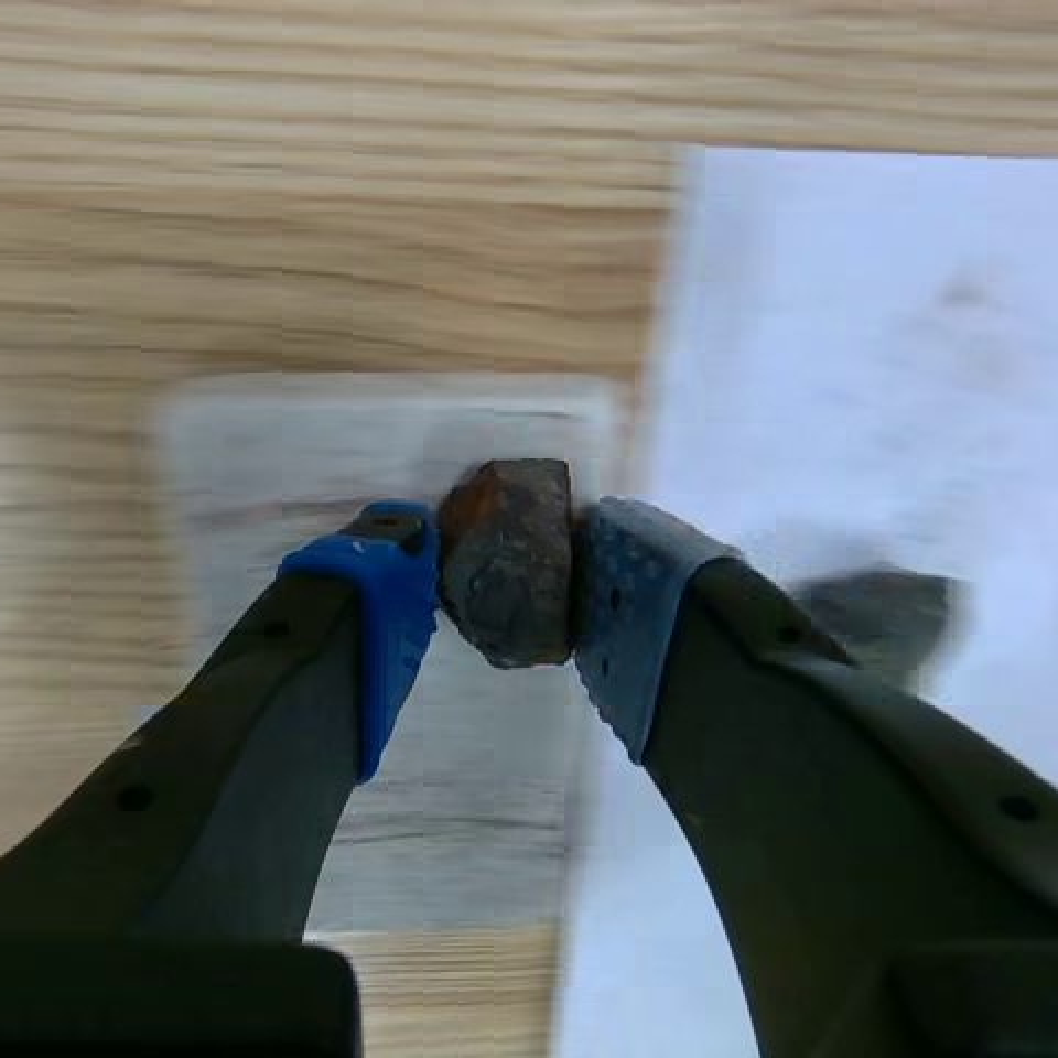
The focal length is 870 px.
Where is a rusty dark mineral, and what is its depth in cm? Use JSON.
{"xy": [503, 523], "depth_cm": 12.7}
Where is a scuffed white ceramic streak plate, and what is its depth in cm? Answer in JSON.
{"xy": [450, 843], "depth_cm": 14.3}
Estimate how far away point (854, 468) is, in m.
0.125
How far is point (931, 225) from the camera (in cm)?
10.9
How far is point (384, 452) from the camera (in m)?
0.114
